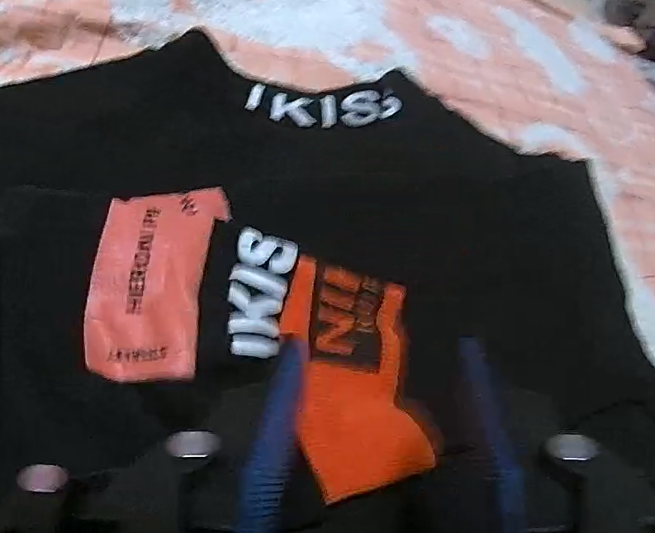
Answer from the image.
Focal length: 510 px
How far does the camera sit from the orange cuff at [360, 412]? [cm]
about 17.9 centimetres

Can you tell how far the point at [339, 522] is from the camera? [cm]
about 16.0 centimetres

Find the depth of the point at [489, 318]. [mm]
about 233 millimetres

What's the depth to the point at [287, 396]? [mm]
about 101 millimetres

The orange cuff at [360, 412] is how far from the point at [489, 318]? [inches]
about 3.5 inches

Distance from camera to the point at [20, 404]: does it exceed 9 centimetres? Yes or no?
yes

